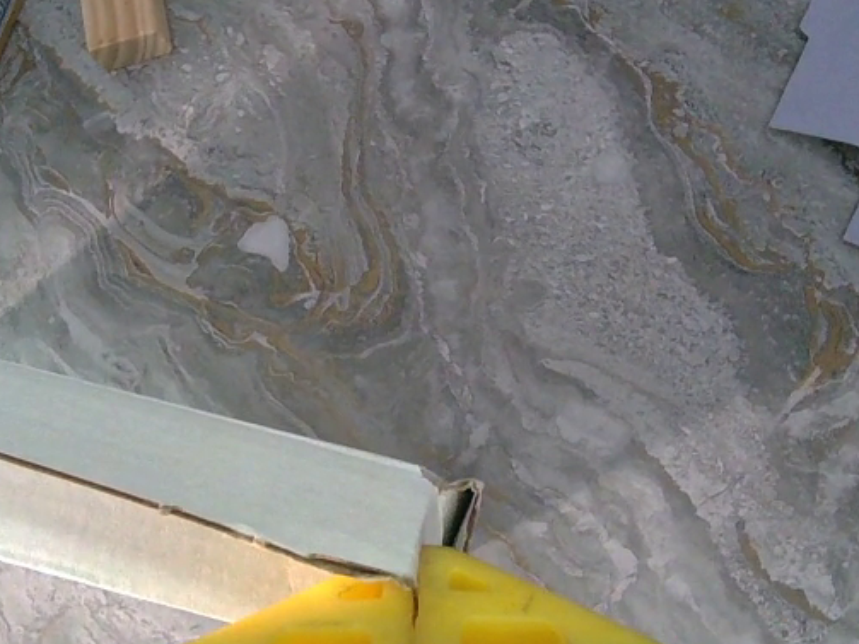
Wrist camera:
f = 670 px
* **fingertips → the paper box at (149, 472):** 4.1 cm
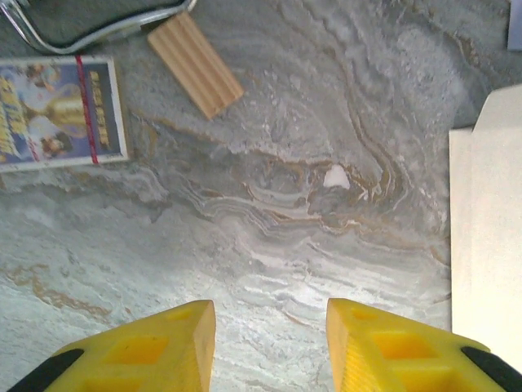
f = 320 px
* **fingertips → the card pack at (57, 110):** 16.7 cm
